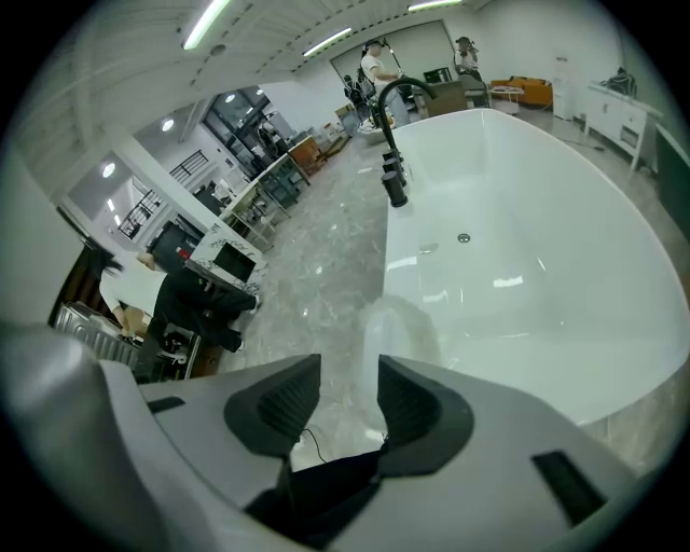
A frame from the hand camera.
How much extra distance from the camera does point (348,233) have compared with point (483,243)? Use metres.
0.76 m
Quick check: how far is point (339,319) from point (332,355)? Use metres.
0.22 m
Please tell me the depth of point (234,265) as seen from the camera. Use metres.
1.53 m
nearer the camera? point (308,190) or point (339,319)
point (339,319)
